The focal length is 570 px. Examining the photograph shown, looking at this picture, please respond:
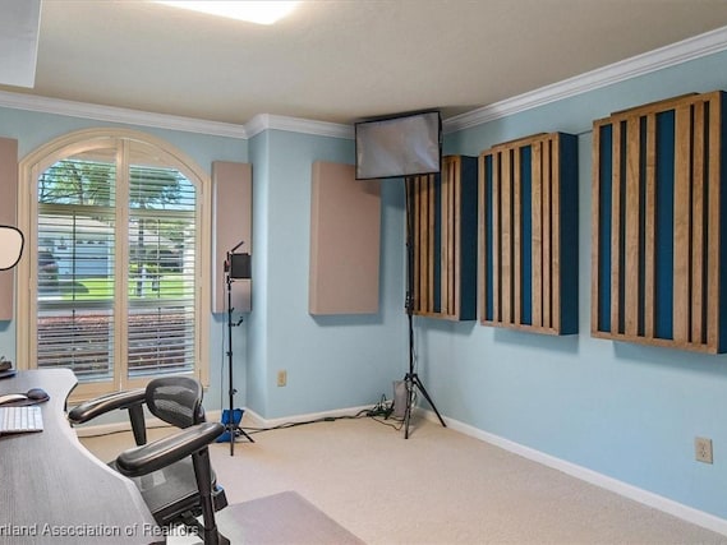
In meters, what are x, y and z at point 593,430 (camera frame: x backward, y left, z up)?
(-3.29, -1.34, -0.92)

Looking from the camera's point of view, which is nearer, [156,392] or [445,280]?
[156,392]

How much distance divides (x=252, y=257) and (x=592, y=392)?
273cm

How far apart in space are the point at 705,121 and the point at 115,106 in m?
3.71

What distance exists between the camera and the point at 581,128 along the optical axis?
3.40 m

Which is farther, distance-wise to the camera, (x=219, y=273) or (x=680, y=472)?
(x=219, y=273)

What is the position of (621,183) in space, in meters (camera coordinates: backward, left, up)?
(-3.00, -1.37, 0.47)

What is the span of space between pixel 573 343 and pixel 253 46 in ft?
8.14

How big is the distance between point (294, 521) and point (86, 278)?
2.42 m

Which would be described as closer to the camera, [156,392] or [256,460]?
[156,392]

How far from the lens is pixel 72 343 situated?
4.08 m

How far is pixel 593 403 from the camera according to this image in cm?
330

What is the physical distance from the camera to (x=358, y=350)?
474 centimetres

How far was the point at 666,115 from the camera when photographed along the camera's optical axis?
2787 mm

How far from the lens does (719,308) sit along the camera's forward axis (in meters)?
2.56

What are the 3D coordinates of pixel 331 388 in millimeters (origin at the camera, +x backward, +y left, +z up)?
(-4624, 257, -940)

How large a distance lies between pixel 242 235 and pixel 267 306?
643 mm

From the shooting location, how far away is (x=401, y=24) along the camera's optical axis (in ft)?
8.65

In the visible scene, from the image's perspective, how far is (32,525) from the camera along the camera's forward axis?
1121 millimetres

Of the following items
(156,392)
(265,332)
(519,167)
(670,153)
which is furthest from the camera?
(265,332)

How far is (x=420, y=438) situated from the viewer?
4097mm

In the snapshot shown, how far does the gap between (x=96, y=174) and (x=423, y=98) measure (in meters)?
2.40

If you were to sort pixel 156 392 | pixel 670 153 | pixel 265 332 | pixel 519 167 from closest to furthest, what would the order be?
pixel 156 392 → pixel 670 153 → pixel 519 167 → pixel 265 332
